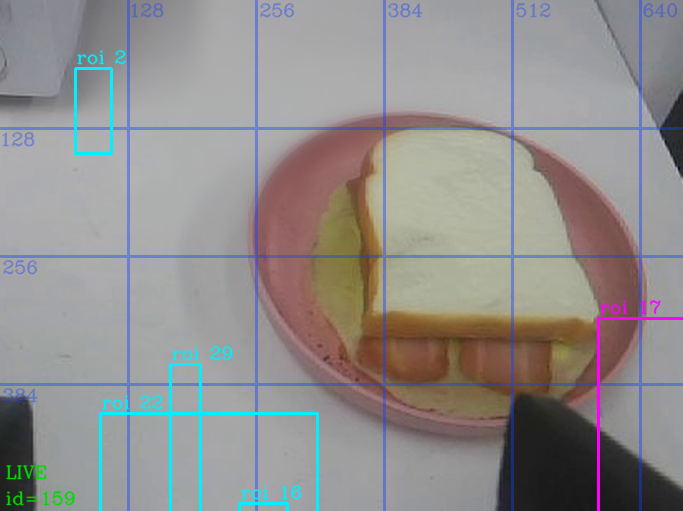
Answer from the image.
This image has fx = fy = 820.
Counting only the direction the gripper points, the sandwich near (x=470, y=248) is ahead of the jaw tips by 27.1 centimetres.
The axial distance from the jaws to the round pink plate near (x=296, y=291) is 29.3 centimetres.
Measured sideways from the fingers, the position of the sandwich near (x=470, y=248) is 10.3 centimetres to the right.
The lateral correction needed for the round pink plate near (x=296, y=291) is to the right.
